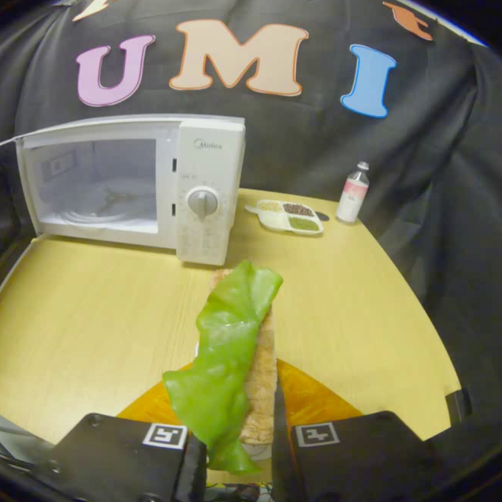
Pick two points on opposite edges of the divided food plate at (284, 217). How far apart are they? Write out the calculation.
True size: about 18.7 cm
Edge pixels: (248, 210), (321, 222)
Apparent size = sqrt((321 - 248)^2 + (222 - 210)^2) = 74 px
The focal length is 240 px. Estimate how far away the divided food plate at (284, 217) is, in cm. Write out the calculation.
Distance from the camera = focal length * true size / apparent size = 240 * 18.7 / 74 = 60.6 cm
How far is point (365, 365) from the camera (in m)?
0.278
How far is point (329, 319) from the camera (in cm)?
34.8
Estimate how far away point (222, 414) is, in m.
0.072
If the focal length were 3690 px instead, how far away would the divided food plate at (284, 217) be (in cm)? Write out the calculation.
Distance from the camera = focal length * true size / apparent size = 3690 * 18.7 / 74 = 932.5 cm
